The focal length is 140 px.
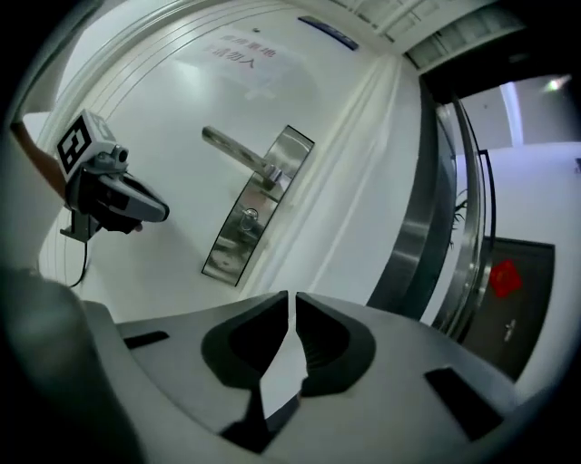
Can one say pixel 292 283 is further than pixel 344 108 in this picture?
No

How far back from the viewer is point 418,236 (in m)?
0.267

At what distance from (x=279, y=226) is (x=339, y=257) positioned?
12.4cm

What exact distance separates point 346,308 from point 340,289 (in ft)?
0.664

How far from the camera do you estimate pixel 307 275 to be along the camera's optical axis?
0.745ft

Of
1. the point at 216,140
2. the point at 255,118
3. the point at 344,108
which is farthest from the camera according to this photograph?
the point at 344,108

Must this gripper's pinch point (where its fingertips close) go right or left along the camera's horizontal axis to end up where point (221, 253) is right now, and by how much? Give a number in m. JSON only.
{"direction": "left", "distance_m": 0.115}

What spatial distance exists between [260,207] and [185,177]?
0.149 metres

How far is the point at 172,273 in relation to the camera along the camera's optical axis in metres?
0.198

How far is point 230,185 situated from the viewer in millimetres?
223

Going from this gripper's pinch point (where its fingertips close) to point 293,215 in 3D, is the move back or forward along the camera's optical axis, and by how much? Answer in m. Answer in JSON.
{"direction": "forward", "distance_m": 0.125}

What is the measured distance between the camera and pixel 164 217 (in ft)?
0.472

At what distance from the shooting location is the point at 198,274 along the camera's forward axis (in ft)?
0.699

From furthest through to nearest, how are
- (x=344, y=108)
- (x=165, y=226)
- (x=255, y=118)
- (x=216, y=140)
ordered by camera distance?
(x=344, y=108)
(x=255, y=118)
(x=165, y=226)
(x=216, y=140)

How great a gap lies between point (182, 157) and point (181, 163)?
12 mm

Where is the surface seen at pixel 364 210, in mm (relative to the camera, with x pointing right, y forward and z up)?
(144, 253, 35)

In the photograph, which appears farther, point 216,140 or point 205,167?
point 205,167

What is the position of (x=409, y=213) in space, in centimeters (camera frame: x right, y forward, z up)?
(31.9, 30.3, 4.0)

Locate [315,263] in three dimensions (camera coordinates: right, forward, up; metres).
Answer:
(0.040, 0.229, -0.061)

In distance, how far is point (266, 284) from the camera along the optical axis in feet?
0.722

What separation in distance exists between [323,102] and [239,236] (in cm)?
36.2

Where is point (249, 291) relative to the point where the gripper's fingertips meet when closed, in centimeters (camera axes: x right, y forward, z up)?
(-6.9, 11.8, -6.0)

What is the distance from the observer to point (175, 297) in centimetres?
19.9

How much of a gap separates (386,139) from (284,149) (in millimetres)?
249

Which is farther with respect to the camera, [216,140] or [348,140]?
[348,140]

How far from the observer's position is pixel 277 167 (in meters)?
0.234

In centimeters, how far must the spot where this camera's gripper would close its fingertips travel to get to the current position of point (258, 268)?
13.3
